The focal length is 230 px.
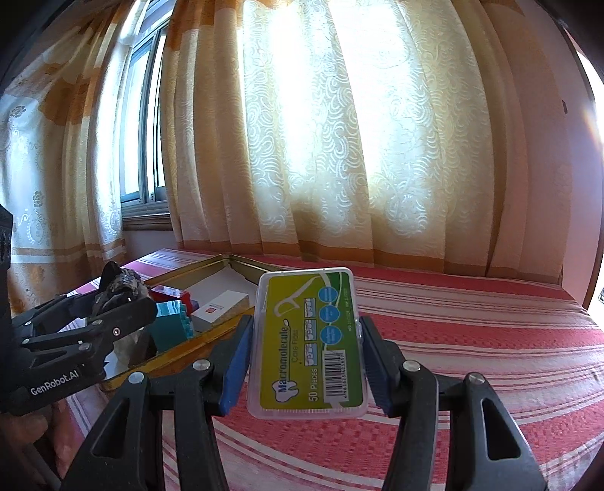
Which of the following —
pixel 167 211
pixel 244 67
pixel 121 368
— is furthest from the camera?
pixel 167 211

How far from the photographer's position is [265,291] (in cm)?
11.9

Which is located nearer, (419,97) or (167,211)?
(419,97)

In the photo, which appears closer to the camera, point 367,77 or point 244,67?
point 367,77

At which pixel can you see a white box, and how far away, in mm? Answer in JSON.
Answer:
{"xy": [220, 307], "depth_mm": 280}

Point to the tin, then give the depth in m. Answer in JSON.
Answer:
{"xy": [181, 345], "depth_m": 0.177}

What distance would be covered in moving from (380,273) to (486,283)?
232 mm

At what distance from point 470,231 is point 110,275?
1.770 ft

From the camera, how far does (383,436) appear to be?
139 mm

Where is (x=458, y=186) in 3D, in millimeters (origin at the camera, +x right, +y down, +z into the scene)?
(298, -144, 363)

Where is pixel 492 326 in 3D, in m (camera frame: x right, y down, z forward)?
(0.272, 0.096, 0.244)

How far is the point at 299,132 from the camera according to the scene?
441 mm

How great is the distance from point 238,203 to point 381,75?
421 millimetres

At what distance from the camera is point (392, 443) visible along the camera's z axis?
0.427ft

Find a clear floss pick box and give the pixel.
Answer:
[307,343]

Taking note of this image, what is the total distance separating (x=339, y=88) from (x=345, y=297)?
0.409 m

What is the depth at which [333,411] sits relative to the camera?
7.9 centimetres

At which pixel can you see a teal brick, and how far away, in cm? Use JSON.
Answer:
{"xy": [171, 325], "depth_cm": 19.6}

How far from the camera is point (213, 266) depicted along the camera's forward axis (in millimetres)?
409

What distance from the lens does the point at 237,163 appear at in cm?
47.2

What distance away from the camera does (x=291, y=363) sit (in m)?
0.093
